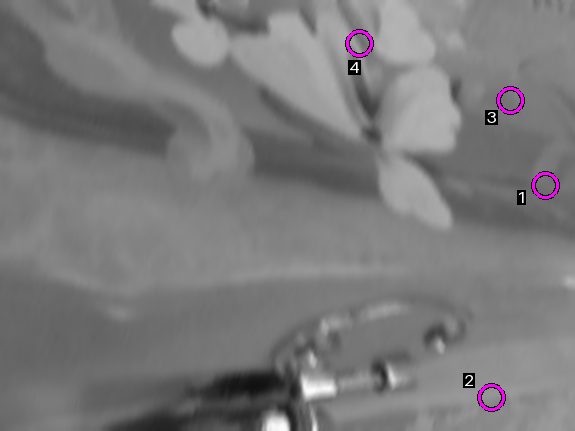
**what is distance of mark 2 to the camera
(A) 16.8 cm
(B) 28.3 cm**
(A)

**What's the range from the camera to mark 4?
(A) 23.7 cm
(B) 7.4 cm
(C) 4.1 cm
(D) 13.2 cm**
(B)

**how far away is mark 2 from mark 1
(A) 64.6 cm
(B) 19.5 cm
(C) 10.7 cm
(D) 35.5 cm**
(C)

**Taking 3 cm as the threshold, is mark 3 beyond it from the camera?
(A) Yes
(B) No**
(A)

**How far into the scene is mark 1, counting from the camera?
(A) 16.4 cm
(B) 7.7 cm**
(B)

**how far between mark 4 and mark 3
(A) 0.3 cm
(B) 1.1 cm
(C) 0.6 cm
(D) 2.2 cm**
(D)

